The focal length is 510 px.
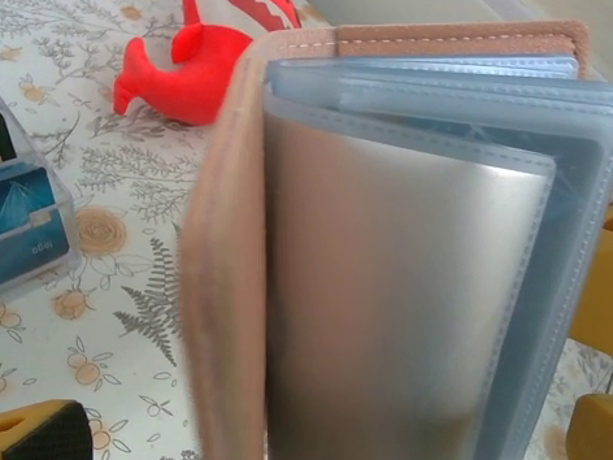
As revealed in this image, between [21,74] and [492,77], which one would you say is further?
[21,74]

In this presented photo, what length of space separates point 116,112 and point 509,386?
1.199 ft

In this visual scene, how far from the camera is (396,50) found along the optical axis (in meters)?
0.108

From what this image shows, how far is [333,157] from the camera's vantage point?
75 millimetres

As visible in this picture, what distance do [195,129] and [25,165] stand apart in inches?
7.15

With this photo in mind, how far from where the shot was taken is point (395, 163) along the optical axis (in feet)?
0.238

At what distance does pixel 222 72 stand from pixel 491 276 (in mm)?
385

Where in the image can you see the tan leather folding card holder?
(225,311)

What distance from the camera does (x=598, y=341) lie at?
0.408 ft

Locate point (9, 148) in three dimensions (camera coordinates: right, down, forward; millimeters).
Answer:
(-170, -46, 294)

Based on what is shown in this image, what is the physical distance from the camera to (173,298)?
339mm

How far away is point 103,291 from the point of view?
31.9cm

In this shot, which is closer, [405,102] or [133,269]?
[405,102]

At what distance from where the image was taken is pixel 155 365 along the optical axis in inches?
12.02

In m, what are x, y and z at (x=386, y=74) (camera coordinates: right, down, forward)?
(0.014, -0.028, 0.091)

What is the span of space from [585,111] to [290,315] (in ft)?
0.202

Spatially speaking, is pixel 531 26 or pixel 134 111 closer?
pixel 531 26

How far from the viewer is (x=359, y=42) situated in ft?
0.361
